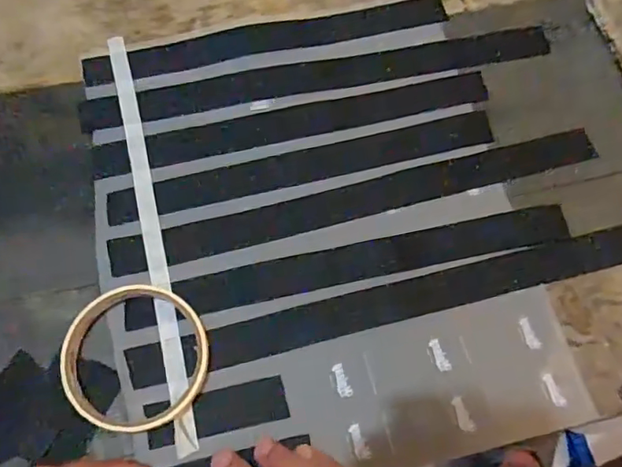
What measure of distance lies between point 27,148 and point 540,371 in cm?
37.3

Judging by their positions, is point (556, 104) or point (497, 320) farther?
point (556, 104)

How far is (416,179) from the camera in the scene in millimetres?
384

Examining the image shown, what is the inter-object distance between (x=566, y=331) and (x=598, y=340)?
2.1 cm

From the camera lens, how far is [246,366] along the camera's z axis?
1.096ft

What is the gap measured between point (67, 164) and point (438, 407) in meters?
0.293

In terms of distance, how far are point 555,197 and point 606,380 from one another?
12.6 centimetres

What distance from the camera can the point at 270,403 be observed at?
0.329 m

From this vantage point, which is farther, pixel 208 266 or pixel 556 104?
pixel 556 104

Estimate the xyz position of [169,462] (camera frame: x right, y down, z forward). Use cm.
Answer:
(-8.2, 13.3, 31.1)

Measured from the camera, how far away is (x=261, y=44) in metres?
0.413

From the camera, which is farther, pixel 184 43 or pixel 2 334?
pixel 184 43

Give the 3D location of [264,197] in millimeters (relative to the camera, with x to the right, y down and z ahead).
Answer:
(-33, -26, 385)

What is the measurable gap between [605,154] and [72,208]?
0.378m

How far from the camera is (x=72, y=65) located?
40.0 centimetres

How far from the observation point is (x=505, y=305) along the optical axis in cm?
35.5

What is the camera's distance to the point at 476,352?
1.123 ft

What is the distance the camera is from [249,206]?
382mm

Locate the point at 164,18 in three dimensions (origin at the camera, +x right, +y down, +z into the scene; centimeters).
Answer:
(-11.5, -16.7, 41.7)

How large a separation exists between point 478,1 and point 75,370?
39.7 centimetres

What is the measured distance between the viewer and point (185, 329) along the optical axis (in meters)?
0.340

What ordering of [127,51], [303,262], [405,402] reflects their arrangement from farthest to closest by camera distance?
[127,51] → [303,262] → [405,402]

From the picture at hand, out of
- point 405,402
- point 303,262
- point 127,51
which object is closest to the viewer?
point 405,402
